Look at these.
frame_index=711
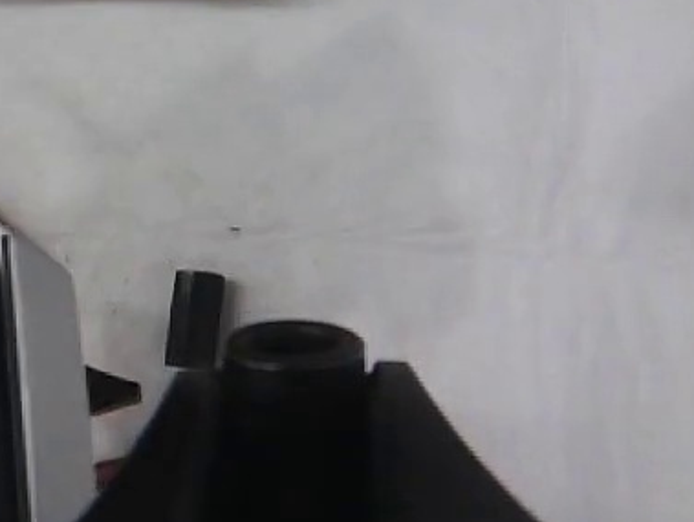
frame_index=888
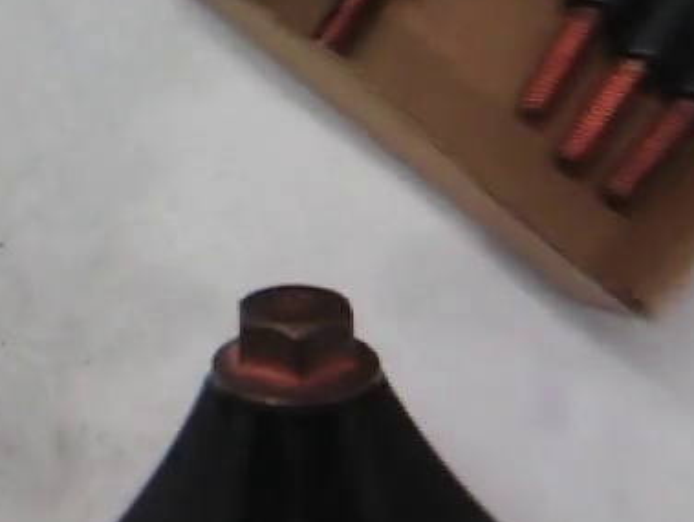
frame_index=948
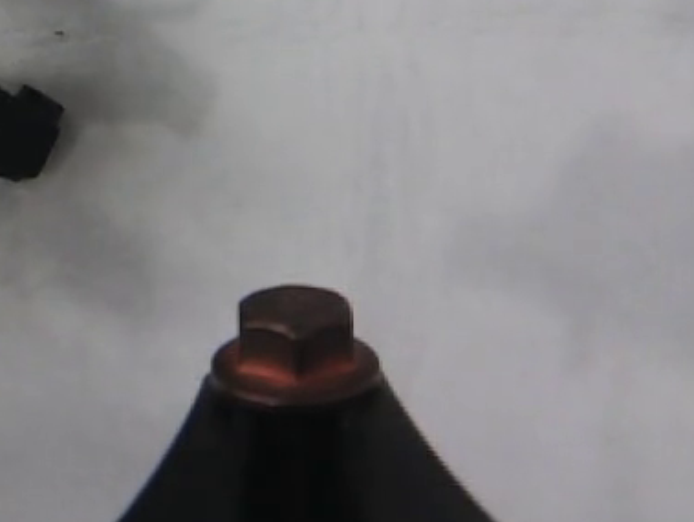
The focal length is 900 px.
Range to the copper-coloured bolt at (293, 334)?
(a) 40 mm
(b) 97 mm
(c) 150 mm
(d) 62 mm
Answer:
b
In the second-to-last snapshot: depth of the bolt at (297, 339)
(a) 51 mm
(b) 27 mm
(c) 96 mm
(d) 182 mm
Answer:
c
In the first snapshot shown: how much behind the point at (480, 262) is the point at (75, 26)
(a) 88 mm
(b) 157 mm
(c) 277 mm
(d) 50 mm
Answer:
d
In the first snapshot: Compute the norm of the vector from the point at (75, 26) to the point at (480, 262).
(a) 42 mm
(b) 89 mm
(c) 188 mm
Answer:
c
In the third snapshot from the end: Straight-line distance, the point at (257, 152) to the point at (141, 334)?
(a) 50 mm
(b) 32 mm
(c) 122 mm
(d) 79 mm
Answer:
d
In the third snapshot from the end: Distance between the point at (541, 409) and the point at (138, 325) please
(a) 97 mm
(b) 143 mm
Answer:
b
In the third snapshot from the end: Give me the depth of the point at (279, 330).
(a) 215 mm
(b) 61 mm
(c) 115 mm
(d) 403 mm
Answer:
c
